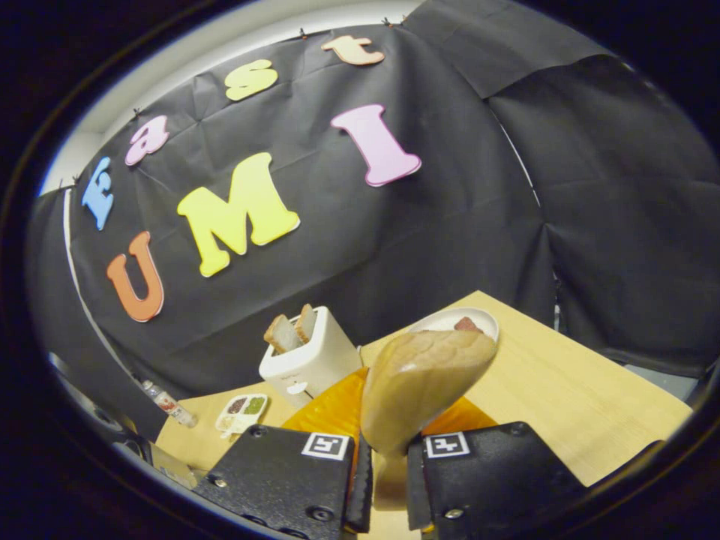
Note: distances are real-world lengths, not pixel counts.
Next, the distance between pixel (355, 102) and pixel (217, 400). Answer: 1138 millimetres
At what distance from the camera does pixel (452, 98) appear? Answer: 595 millimetres
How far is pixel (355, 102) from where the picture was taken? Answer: 602 millimetres
